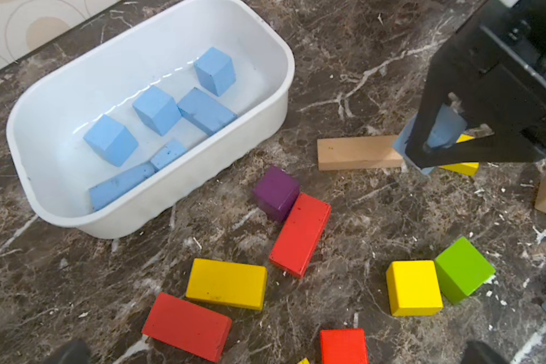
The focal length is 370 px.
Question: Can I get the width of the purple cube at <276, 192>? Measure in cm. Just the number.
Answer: 3.4

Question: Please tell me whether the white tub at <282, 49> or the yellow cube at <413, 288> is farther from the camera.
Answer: white tub

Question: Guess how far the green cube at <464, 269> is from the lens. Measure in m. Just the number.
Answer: 0.262

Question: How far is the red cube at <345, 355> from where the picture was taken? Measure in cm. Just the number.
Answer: 24.3

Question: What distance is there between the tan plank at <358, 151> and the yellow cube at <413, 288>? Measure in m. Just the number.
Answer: 0.120

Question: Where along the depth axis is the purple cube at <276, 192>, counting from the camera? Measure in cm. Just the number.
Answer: 30.9

